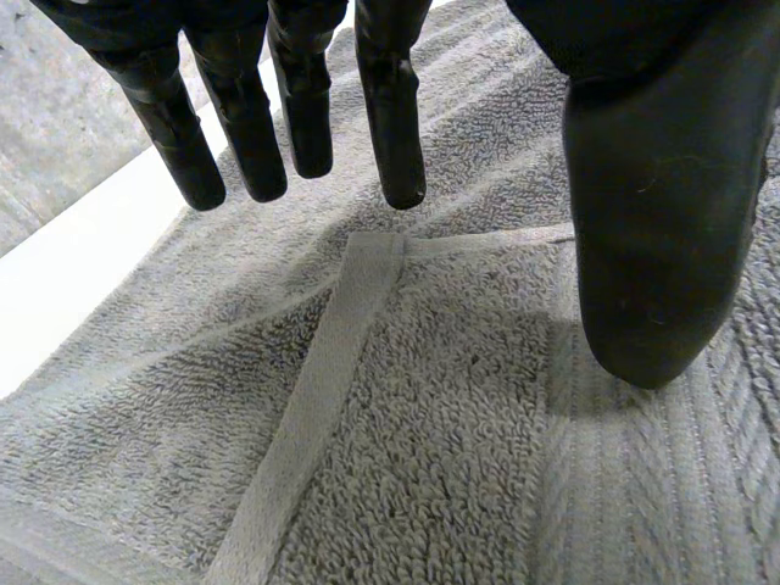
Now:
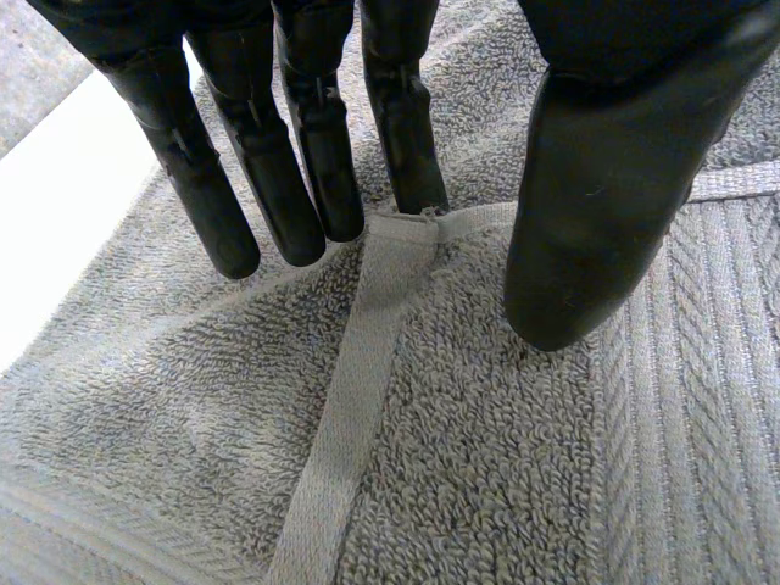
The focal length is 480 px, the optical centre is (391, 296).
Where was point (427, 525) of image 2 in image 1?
[367, 515]
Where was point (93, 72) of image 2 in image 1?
[141, 154]
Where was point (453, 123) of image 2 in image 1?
[439, 186]
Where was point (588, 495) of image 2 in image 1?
[522, 484]
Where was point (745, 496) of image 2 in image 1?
[670, 482]
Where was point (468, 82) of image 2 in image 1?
[453, 153]
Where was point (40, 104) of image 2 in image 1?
[90, 178]
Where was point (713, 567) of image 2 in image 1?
[635, 545]
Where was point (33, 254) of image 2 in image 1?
[55, 300]
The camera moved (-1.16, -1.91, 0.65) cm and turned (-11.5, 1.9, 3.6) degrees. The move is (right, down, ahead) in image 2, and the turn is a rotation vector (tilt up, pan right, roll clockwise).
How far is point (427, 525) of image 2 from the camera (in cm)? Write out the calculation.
Same point in image 1: (367, 515)
Lens distortion: small
Corrected for the turn = (367, 515) rotated by (11.5, -1.9, -3.6) degrees = (363, 409)
Shift in y = 409 − 525 = -116 px
Pixels from centre = 409 − 296 = 113 px
Depth = (focal length × move down − pixels from centre × move ahead) / shift = (480 × (-1.91) − 113 × 0.65) / (-116) = (-916.8 − 73.45) / (-116) = -990.25 / (-116) = 8.5 cm
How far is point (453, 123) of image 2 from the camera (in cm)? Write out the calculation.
Same point in image 1: (439, 186)
Lens distortion: small
Corrected for the turn = (439, 186) rotated by (11.5, -1.9, -3.6) degrees = (415, 76)
Shift in y = 76 − 123 = -47 px
Pixels from centre = 76 − 296 = -220 px
Depth = (focal length × move down − pixels from centre × move ahead) / shift = (480 × (-1.91) − (-220) × 0.65) / (-47) = (-916.8 − (-143)) / (-47) = -773.8 / (-47) = 16.5 cm
